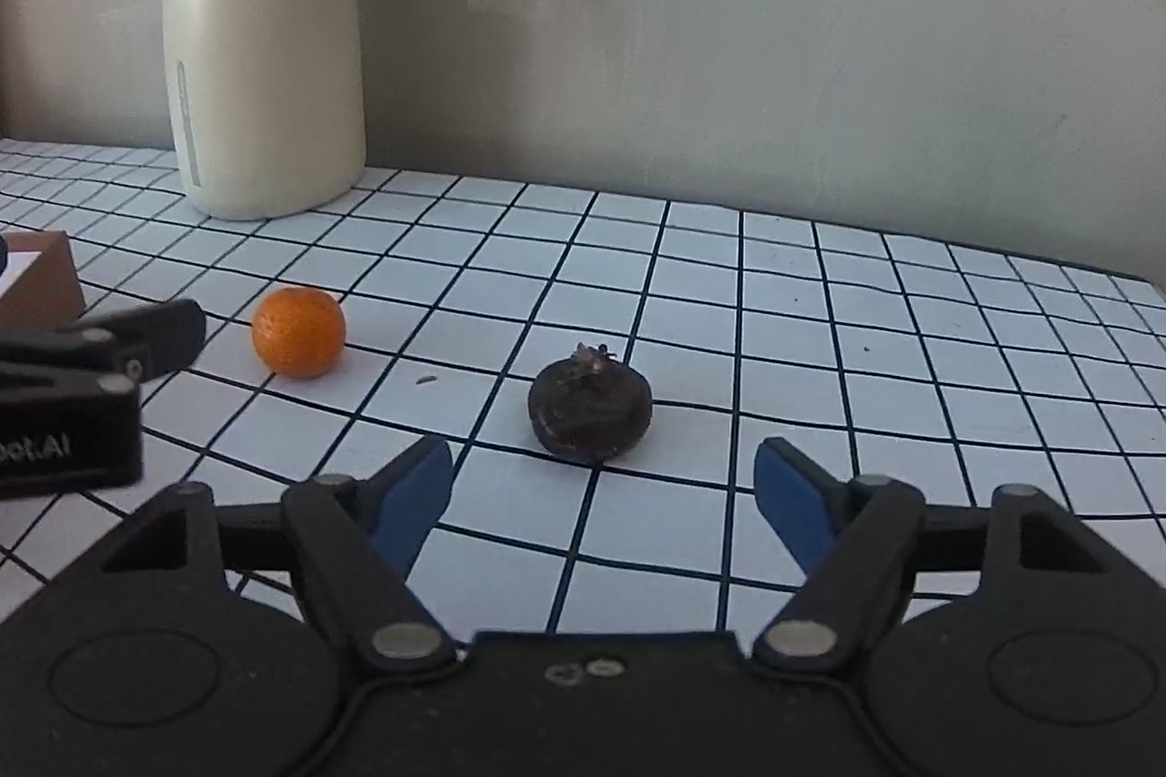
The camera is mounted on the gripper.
Input: Left or right: which way does the dark fruit at (592, 409) travel to reach the orange at (298, 330) in this shot?
Output: Left.
Input: Would a finger opening of 26 mm be too small for the dark fruit at (592, 409)? Reply YES or NO.
Output: YES.
